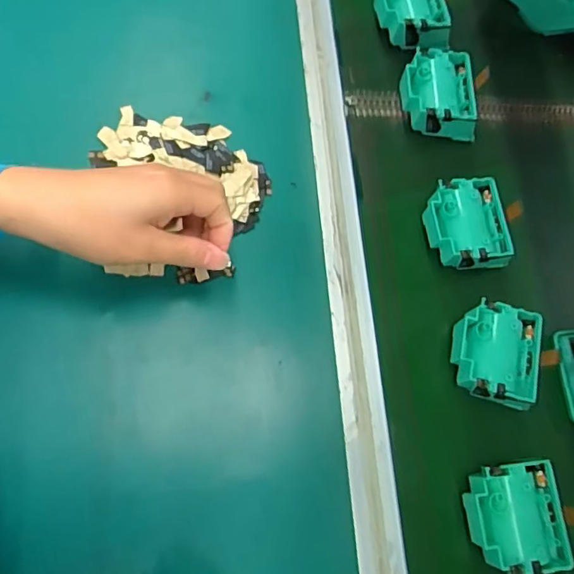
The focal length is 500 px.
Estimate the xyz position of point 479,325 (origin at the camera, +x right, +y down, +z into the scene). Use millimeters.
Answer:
(157, 31, 409)

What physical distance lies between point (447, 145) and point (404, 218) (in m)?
0.095

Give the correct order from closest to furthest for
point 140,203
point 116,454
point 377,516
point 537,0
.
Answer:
point 140,203
point 377,516
point 116,454
point 537,0

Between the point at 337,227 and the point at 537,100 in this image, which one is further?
the point at 537,100

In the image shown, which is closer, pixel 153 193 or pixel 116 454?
pixel 153 193

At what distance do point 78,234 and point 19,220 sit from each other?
0.108 feet

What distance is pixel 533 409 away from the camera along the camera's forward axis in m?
0.421

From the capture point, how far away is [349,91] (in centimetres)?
50.2

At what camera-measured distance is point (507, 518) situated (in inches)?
14.20

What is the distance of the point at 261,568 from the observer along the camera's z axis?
425mm

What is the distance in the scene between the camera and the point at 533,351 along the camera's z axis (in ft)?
1.333

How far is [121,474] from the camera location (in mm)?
481

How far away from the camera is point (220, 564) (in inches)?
17.02

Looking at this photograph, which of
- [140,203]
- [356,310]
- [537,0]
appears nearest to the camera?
[140,203]

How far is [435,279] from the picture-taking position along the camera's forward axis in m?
0.458

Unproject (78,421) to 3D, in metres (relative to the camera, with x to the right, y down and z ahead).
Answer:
(-0.205, 0.133, 0.494)

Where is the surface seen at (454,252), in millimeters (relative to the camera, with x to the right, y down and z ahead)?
(142, -29, 424)

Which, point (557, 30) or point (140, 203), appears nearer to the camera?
point (140, 203)

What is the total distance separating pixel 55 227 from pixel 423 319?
305 millimetres

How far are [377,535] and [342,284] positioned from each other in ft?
0.646

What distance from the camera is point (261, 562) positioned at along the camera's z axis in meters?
0.429

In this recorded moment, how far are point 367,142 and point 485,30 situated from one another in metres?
0.225

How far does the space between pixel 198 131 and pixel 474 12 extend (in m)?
0.366
